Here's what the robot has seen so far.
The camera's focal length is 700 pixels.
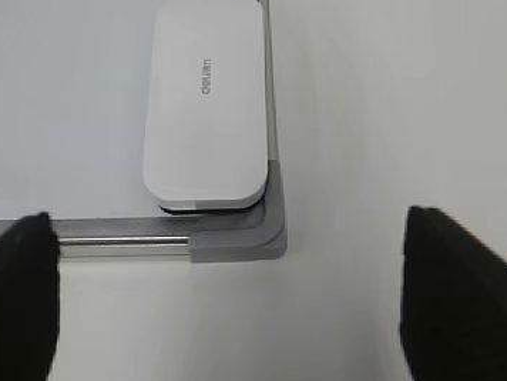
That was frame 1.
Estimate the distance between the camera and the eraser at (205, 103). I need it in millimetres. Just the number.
353
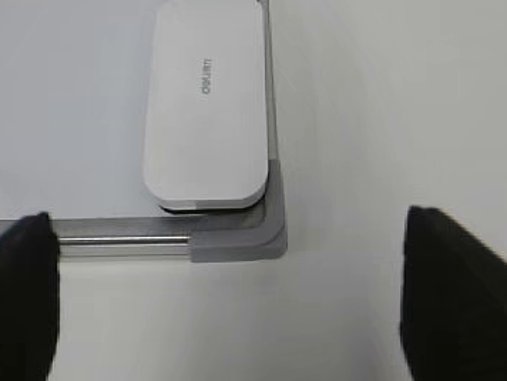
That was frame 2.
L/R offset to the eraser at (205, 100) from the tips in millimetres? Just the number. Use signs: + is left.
+7
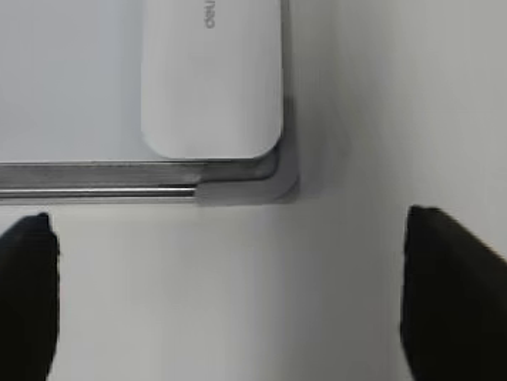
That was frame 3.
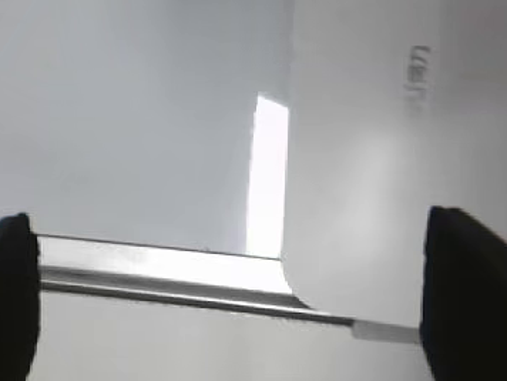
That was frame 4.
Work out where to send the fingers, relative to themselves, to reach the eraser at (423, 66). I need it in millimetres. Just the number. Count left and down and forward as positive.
-51, -10, +64
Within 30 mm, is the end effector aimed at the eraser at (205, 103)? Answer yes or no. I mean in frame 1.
No
